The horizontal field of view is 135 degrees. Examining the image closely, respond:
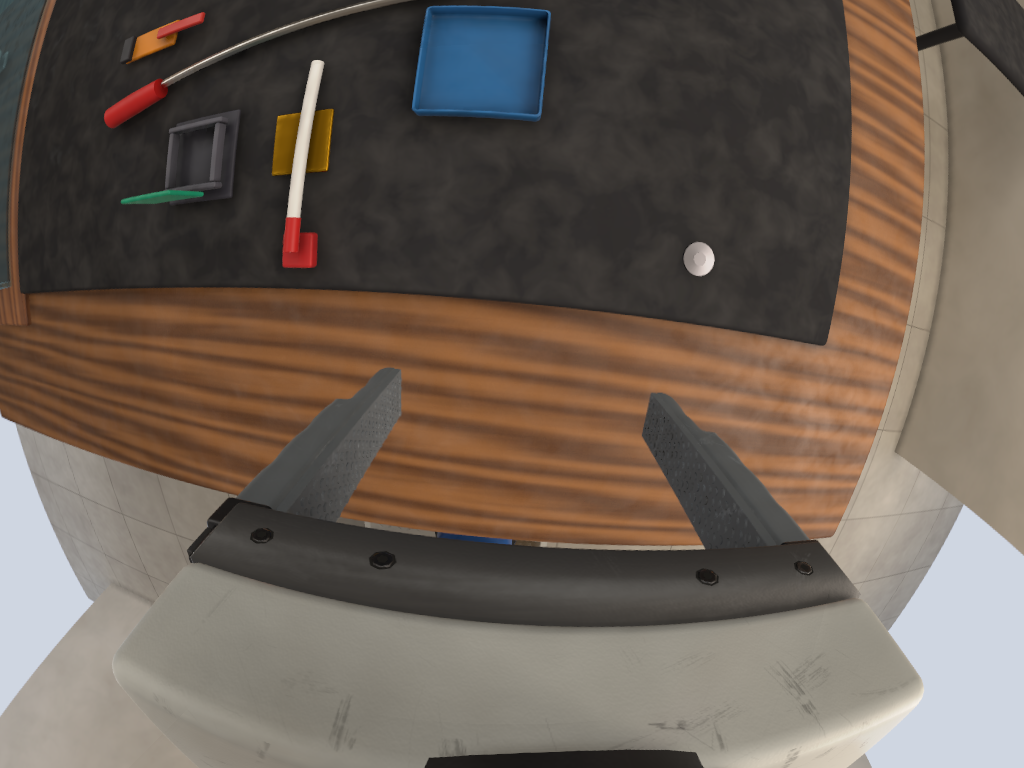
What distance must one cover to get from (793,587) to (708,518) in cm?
6.7

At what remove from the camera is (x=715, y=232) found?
1.480 feet

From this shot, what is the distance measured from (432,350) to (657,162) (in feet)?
1.144

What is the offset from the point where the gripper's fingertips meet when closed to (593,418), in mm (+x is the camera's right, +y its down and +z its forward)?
(98, 35, 340)

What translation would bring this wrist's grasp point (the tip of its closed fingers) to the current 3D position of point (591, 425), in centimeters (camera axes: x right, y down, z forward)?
(9.6, 4.4, 34.3)

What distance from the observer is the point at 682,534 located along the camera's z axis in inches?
23.96

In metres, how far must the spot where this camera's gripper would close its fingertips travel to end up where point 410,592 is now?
0.150

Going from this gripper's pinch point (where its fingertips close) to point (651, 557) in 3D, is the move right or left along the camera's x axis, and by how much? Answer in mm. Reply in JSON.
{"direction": "right", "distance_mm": 20}

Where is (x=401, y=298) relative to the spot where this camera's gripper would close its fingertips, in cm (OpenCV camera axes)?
(-13.9, -11.2, 29.5)

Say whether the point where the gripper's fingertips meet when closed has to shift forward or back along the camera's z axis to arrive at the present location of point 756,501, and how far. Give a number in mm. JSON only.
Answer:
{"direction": "back", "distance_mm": 95}

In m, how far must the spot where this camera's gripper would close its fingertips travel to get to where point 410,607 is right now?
0.153

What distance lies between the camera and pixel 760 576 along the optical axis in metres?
0.068

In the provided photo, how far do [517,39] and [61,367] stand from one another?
100.7 centimetres

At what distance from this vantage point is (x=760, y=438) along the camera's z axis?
0.555 meters

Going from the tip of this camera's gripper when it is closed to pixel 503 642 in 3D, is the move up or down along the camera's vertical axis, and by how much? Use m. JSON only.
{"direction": "down", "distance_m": 0.027}

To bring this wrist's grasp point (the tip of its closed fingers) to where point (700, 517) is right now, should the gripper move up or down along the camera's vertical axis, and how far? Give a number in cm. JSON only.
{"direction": "down", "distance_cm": 3.7}

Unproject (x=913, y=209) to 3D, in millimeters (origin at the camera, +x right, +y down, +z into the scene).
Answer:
(628, -273, 430)

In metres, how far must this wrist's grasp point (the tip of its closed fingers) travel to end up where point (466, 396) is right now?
0.340

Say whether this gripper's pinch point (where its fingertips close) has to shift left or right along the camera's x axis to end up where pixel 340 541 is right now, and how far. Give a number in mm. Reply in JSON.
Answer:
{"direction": "left", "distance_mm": 37}

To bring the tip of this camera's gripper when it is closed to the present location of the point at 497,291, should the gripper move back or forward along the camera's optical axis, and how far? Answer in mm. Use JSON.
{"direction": "forward", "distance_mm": 273}
